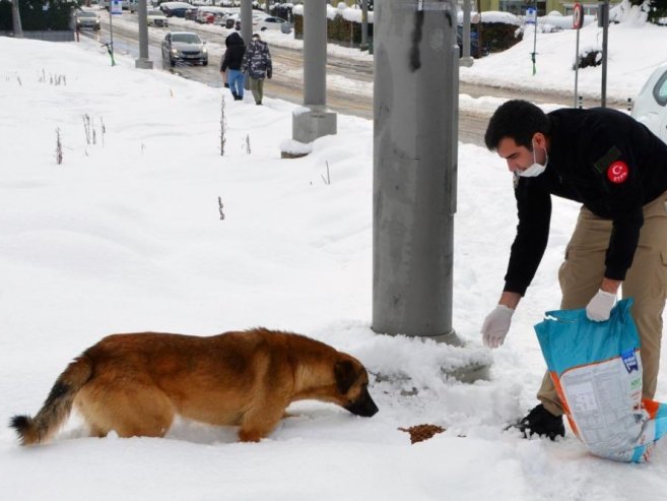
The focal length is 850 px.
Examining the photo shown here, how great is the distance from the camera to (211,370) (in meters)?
3.74

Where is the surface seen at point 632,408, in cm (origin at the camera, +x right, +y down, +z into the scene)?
(125, 66, 357)

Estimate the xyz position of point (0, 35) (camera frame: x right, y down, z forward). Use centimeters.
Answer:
(-1782, -1152, 4507)

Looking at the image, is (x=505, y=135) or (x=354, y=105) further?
(x=354, y=105)

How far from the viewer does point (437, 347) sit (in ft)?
14.6

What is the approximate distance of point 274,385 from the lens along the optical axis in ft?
12.7

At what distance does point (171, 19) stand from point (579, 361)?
75.9 metres

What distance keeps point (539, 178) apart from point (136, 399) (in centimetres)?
201

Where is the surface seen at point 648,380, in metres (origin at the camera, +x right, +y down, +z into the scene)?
(1.41, 0.58, 3.81)

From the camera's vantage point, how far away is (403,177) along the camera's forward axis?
4.42m

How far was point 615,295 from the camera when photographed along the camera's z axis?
11.7 feet

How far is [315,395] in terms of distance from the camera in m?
4.05

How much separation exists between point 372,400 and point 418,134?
4.50 feet

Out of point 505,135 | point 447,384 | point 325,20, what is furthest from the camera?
point 325,20

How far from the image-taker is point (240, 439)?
12.7 ft

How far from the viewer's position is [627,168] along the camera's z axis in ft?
11.4

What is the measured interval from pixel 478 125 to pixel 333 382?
14936mm

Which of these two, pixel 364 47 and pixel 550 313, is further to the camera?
pixel 364 47

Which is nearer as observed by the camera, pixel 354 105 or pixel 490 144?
pixel 490 144

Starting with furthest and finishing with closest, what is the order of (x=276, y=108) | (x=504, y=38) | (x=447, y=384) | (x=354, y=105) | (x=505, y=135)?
(x=504, y=38), (x=354, y=105), (x=276, y=108), (x=447, y=384), (x=505, y=135)

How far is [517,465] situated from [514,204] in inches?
214

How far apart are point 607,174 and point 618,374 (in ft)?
2.73

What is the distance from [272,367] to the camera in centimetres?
387
